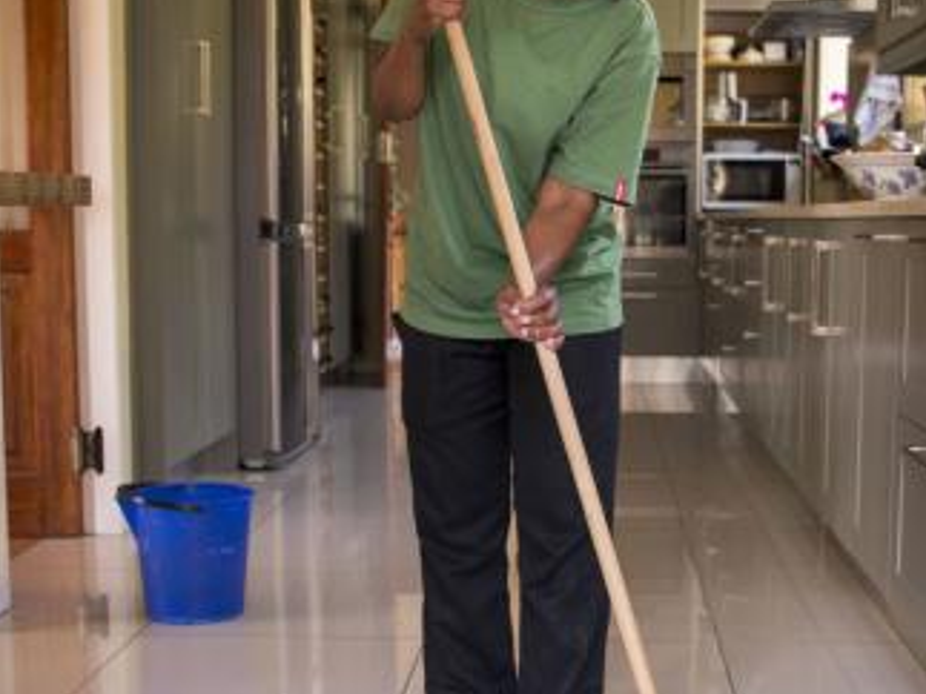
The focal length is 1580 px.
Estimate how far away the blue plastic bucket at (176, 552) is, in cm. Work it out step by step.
Endpoints: (184, 480), (184, 625)
Actual size ≈ 29.1 cm
Apparent size = 625 − 480 = 145 px
Depth = focal length × actual size / apparent size = 1580 × 29.1 / 145 = 317.1 cm
